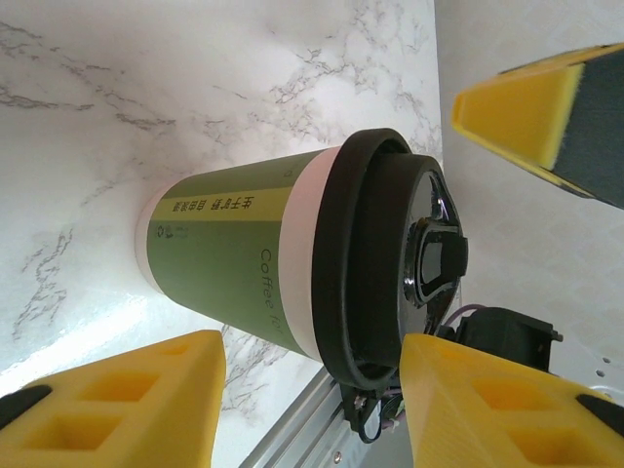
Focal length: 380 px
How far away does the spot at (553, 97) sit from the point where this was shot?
roughly 13.0cm
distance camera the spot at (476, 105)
roughly 14.9cm
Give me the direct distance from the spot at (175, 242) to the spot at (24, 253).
roughly 5.3cm
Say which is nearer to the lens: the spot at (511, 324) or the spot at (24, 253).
the spot at (24, 253)
